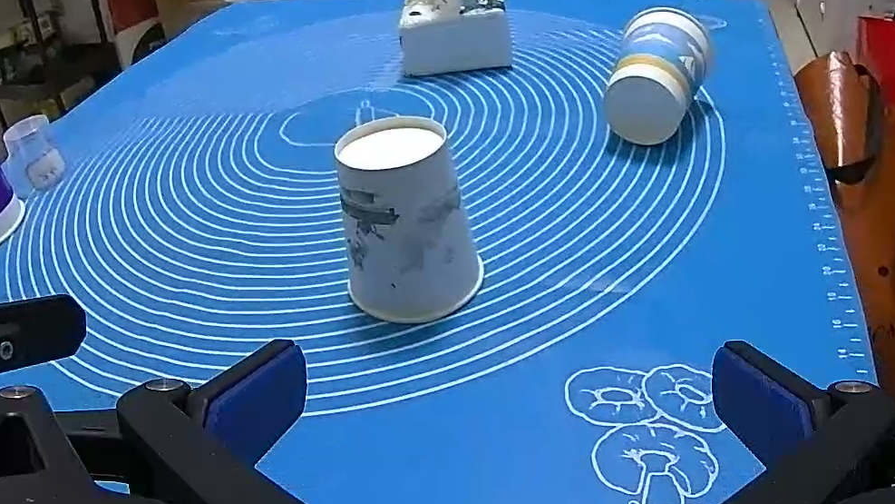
The white paper cup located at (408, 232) is the target; the vertical direction the tissue box located at (442, 35) needs to travel in the image is down.
Pushing the white paper cup to the tissue box located at (442, 35) moves it, in depth from the camera, farther
